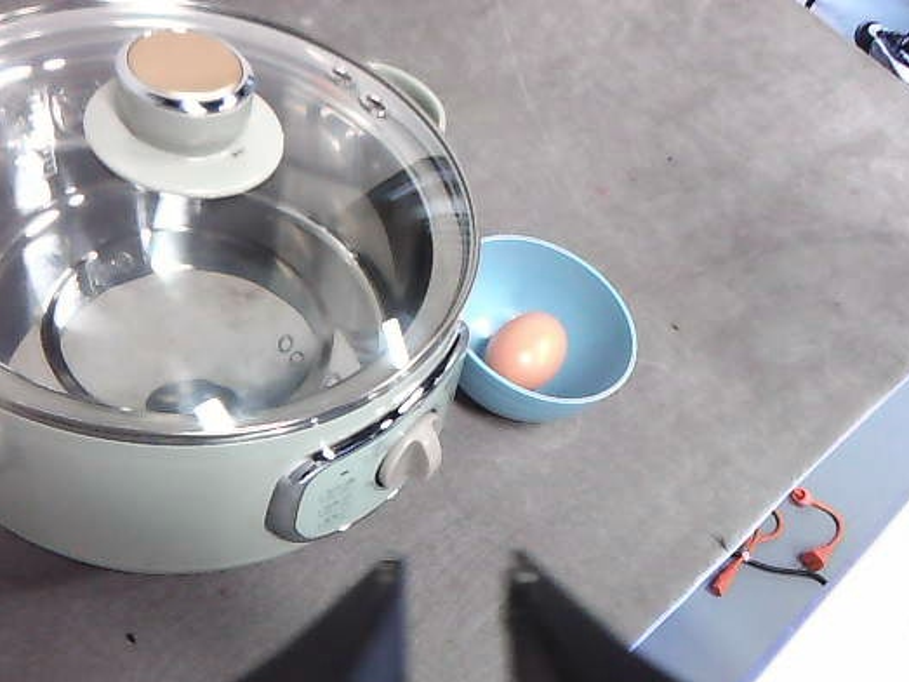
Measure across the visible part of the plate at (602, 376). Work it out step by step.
Real span: about 10.7 cm
Opposite edges: (544, 421), (557, 245)
Span in the image = sqrt((557 - 544)^2 + (421 - 245)^2) = 176 px
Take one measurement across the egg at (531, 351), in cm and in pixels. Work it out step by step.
Real span: about 4.3 cm
Opposite edges: (505, 324), (555, 375)
Span in the image = sqrt((555 - 505)^2 + (375 - 324)^2) = 71 px
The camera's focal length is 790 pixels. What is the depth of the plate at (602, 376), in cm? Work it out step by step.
Depth = focal length * real span / span in the image = 790 * 10.7 / 176 = 48.0 cm
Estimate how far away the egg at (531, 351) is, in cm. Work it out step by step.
Depth = focal length * real span / span in the image = 790 * 4.3 / 71 = 47.8 cm
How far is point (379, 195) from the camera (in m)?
0.376
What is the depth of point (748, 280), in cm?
58.4
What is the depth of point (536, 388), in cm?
46.6
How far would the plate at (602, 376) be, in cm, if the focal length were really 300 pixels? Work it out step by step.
Depth = focal length * real span / span in the image = 300 * 10.7 / 176 = 18.2 cm
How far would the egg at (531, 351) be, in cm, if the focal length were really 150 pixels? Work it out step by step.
Depth = focal length * real span / span in the image = 150 * 4.3 / 71 = 9.1 cm
